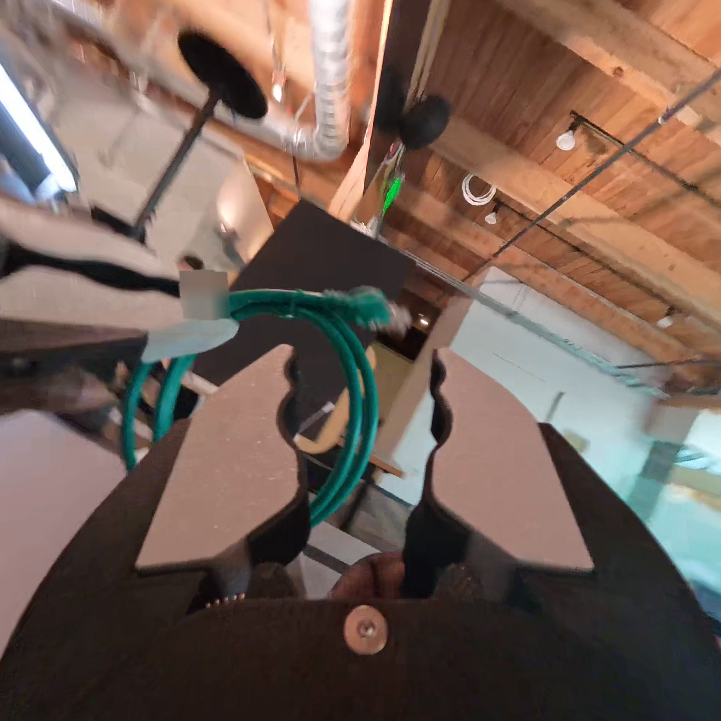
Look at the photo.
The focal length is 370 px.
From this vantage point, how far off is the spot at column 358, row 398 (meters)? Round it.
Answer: 0.17 meters.
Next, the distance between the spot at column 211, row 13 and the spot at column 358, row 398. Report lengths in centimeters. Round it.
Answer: 427 centimeters.
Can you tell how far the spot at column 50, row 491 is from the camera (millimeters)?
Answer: 435 millimeters.
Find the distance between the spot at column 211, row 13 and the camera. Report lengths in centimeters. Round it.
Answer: 314 centimeters.
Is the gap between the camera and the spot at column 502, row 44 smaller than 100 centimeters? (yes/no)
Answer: No.
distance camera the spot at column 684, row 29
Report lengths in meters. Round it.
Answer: 1.98 meters.
